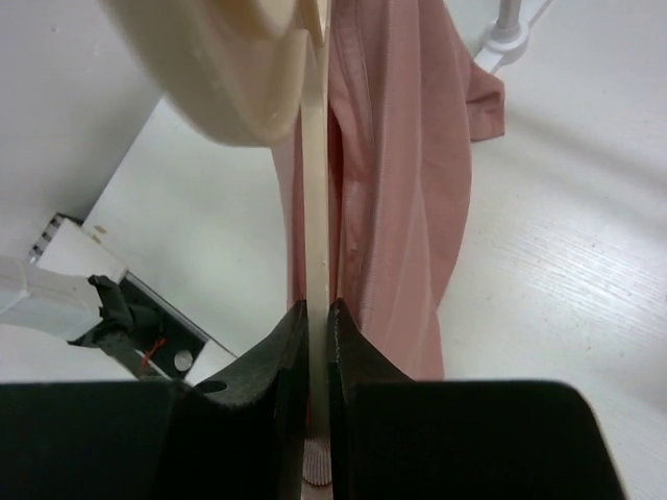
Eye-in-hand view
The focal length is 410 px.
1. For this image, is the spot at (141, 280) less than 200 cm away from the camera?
Yes.
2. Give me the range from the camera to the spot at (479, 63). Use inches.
21.3 in.
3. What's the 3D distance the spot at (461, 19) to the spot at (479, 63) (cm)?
9.7 cm.
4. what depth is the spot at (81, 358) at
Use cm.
66.2 cm.
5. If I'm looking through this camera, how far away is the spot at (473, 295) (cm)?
49.5 cm.
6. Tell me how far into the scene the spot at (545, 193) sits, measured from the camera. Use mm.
495 mm.
